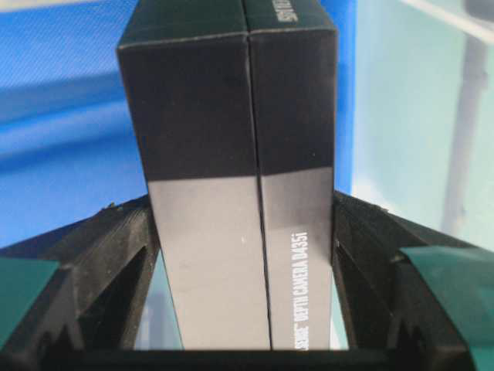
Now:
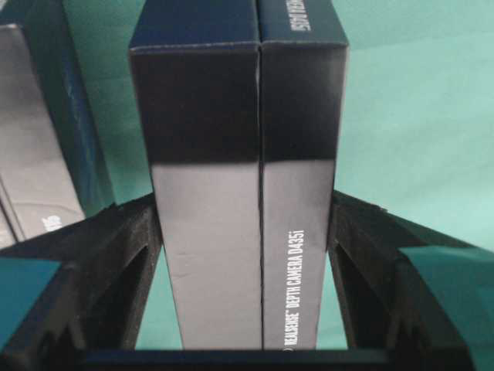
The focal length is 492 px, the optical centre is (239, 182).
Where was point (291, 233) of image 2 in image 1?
moved
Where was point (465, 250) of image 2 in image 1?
on the gripper
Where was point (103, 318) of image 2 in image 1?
on the gripper
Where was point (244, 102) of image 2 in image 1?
moved
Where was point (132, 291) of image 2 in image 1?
on the gripper
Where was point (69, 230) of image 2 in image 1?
on the gripper
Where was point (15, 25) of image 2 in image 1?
out of view
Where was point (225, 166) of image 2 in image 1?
out of view
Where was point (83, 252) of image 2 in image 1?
on the gripper
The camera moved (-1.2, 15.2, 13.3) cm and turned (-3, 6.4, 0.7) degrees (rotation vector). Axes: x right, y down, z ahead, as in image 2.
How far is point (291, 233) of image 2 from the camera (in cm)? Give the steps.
In image 1: it moved, so can't triangulate
Depth: about 15.2 cm
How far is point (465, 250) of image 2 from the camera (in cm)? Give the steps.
In image 1: it moves with the camera, so can't triangulate
Depth: about 10.3 cm
